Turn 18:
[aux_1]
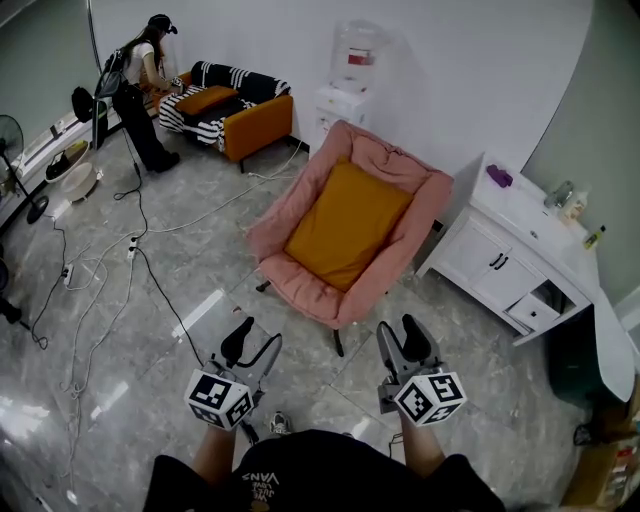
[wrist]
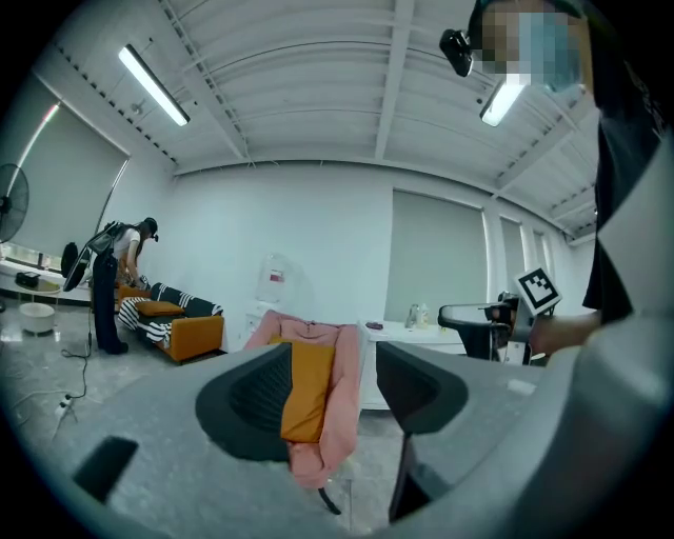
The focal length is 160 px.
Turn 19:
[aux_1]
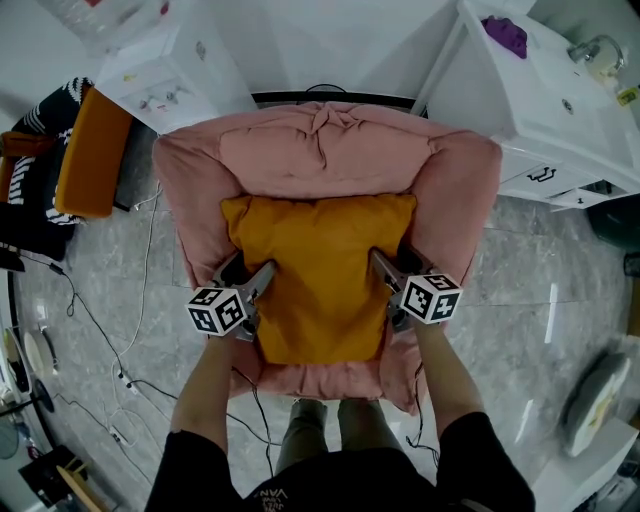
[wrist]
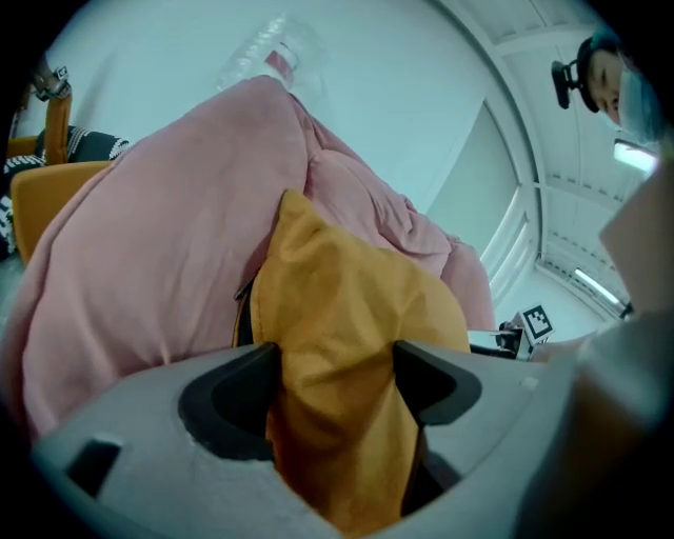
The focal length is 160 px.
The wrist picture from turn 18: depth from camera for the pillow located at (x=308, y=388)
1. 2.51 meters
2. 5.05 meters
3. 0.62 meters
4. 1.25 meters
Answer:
3. 0.62 meters
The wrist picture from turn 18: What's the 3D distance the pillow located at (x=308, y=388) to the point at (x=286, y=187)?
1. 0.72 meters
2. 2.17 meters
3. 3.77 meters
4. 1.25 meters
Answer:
2. 2.17 meters
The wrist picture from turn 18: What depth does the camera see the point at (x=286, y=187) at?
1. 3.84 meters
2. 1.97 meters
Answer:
2. 1.97 meters
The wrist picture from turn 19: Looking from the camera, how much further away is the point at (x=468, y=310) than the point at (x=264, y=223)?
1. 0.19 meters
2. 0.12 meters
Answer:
1. 0.19 meters
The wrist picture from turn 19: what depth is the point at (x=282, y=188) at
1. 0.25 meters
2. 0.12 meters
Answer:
2. 0.12 meters
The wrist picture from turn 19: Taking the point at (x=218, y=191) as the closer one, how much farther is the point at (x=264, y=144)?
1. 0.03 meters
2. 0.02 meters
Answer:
1. 0.03 meters
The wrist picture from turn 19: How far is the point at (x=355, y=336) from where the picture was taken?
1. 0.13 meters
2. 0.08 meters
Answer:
2. 0.08 meters
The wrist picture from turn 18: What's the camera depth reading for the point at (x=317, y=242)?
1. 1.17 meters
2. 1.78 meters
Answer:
2. 1.78 meters
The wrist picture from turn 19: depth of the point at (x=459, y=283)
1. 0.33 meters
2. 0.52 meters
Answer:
1. 0.33 meters
